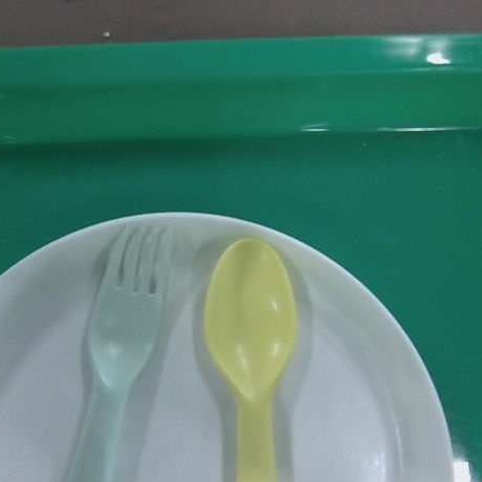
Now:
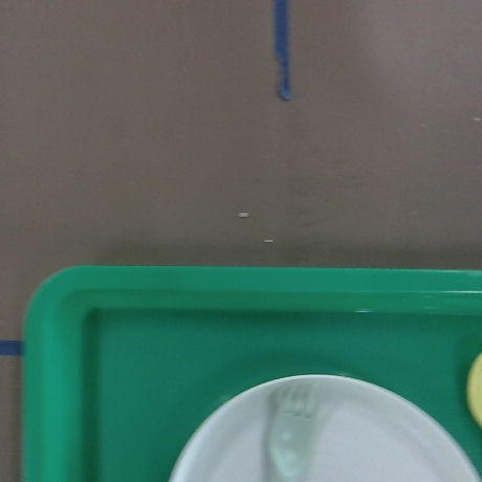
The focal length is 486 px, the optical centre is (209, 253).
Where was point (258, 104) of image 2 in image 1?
out of view
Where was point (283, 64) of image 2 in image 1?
out of view
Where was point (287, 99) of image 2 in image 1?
out of view
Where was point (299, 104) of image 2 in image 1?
out of view
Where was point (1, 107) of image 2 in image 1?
out of view
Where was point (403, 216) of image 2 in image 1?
out of view
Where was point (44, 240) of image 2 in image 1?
out of view
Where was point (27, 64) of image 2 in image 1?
out of view
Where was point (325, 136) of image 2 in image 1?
out of view
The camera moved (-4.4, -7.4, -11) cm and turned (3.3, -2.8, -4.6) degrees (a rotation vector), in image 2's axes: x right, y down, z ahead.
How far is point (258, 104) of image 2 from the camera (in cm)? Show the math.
Match in image 1: out of view, so can't triangulate
Depth ~ 32.4 cm
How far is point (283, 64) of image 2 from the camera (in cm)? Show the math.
Match in image 1: out of view, so can't triangulate
Depth ~ 32.8 cm
